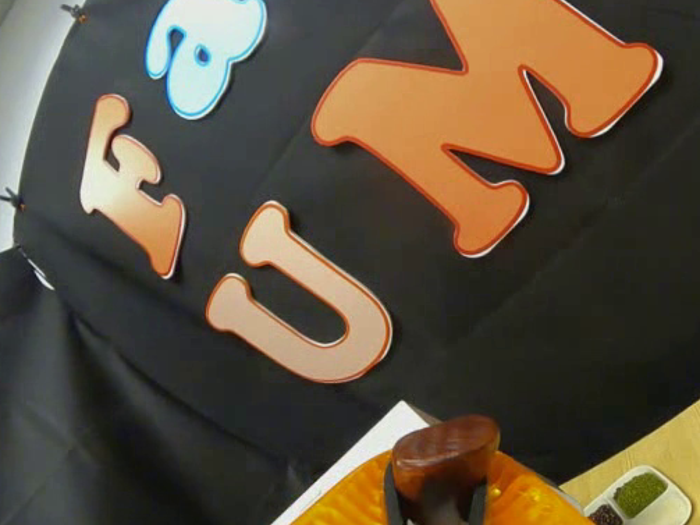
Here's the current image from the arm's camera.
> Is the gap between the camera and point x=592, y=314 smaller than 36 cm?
No.
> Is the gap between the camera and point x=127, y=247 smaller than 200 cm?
Yes.
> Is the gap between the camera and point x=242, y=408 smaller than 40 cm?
No.
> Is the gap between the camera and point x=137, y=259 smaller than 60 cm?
No.
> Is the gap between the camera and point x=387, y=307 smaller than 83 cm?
Yes.
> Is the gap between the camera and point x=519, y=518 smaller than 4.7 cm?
No.
